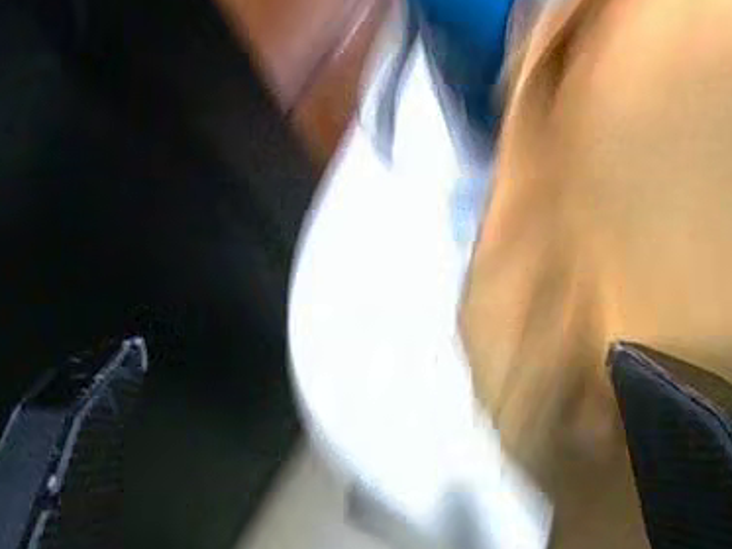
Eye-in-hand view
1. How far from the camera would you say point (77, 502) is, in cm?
Depth: 8.1 cm.
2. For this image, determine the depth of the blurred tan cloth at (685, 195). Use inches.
About 4.9 in.
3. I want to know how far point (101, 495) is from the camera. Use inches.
Somewhere near 3.5 in.
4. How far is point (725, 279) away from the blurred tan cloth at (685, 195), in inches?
0.5 in
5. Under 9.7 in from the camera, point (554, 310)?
yes
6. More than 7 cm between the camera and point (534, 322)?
yes
